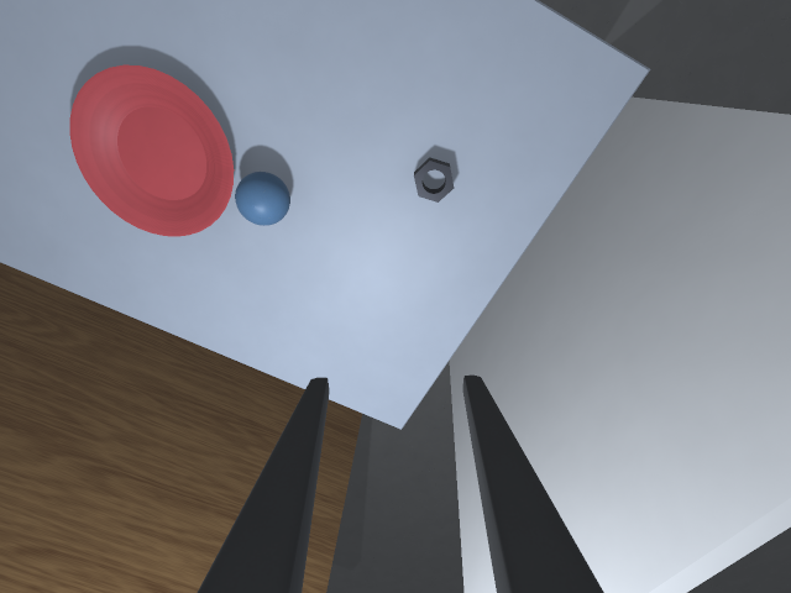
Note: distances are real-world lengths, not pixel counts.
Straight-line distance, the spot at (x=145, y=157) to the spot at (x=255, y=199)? 15.2 centimeters
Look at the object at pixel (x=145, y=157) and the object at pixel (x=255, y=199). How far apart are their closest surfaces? 0.8 centimeters
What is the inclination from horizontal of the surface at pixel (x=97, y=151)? 29 degrees
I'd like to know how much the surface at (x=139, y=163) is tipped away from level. 0 degrees
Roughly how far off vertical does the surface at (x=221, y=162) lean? 61 degrees
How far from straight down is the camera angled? 28 degrees
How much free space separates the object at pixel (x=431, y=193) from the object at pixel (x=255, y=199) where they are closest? 13.5 centimeters
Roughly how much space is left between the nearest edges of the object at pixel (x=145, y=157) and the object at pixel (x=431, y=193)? 19.1 centimeters
